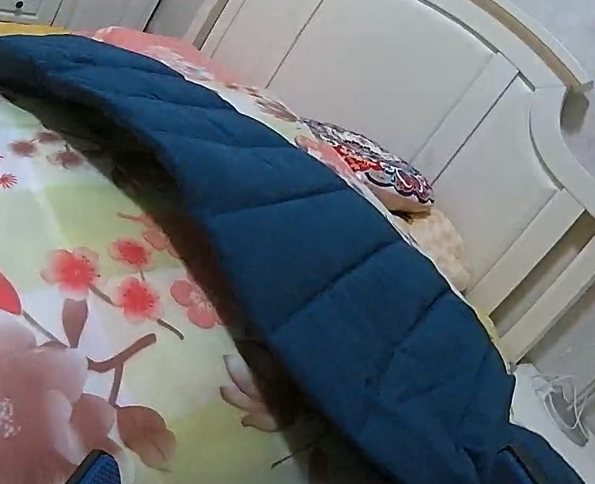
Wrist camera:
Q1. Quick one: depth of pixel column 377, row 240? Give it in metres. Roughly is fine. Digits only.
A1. 0.26

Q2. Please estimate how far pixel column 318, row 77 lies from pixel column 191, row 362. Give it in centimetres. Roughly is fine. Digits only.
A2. 122

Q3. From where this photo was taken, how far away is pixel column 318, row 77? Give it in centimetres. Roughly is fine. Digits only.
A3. 125

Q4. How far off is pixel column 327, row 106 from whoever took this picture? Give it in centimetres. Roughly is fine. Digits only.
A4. 124

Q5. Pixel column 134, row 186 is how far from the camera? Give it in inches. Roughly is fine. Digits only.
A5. 8

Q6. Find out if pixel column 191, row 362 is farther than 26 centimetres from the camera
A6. no

